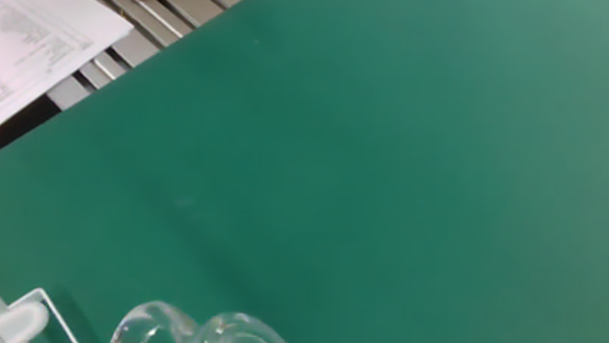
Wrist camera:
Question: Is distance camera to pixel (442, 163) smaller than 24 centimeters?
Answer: no

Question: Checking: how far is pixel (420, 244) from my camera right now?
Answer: 51.3 centimeters

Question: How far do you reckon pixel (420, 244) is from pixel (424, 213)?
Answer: 2.8 centimeters

